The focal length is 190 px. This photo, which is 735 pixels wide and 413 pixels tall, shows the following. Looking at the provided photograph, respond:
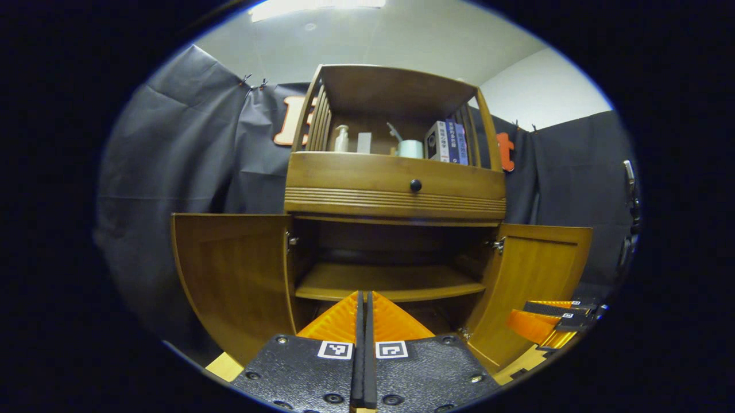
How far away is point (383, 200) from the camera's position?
35.9cm

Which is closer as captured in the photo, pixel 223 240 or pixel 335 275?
pixel 223 240

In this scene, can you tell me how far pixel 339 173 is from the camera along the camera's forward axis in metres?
0.357

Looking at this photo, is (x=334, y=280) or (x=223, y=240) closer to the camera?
(x=223, y=240)

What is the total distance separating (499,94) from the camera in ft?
2.969

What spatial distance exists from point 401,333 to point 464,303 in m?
0.569

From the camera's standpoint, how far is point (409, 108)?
2.224 feet

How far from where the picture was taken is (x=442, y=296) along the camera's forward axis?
370mm

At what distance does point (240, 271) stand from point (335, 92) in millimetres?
758

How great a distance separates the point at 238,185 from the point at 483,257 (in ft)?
3.123

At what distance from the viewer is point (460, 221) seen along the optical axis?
1.225 feet

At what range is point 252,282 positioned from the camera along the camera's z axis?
9.16 inches

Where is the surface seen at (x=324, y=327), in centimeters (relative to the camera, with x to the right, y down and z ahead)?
(-2.4, 7.7, 8.2)

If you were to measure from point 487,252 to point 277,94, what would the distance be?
1.263m

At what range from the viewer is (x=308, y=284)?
419 millimetres

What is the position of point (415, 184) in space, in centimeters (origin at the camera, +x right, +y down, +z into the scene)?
(9.6, -5.3, 35.7)

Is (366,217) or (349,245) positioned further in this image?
(349,245)

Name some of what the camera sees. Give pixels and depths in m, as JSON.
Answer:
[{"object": "wooden shoe cabinet", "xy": [396, 198], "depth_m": 0.361}, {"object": "cup", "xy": [410, 148], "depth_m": 0.517}, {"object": "black knob", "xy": [415, 185], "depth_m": 0.357}, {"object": "bottle", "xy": [341, 137], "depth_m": 0.616}, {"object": "inner shelf", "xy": [385, 284], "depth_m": 0.457}]
